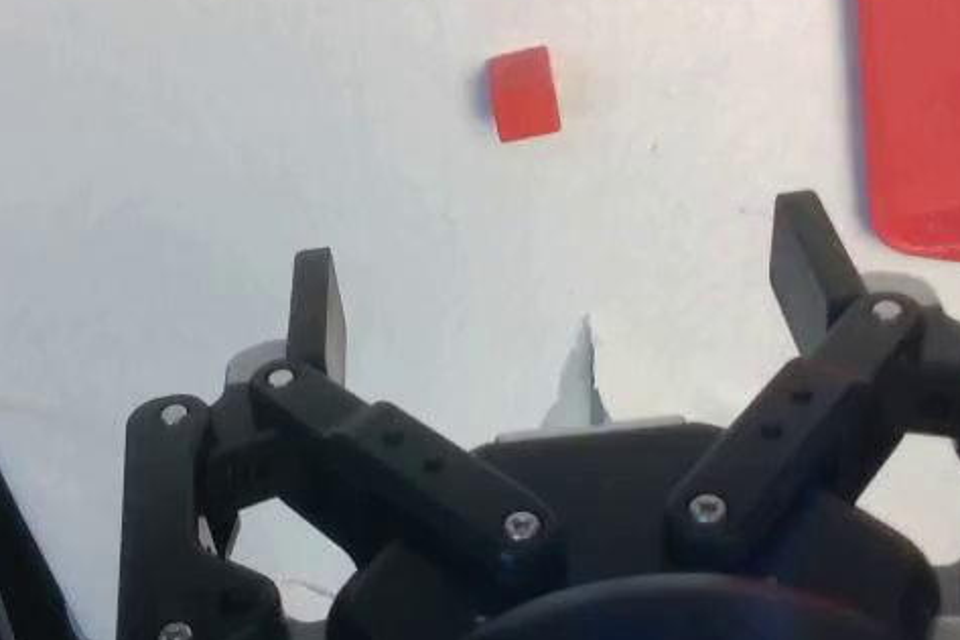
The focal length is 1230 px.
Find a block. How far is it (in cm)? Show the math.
Pixel: (522, 88)
Edge pixels: (515, 50), (530, 136)
Size in the image = √((530 - 515)² + (136 - 50)²) = 87 px
Actual size ≈ 4.0 cm
Depth = focal length · actual size / size in the image = 1230 · 4.0 / 87 = 56.6 cm
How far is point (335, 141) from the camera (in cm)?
60.6
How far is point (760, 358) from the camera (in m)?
0.697
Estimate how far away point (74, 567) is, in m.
0.847
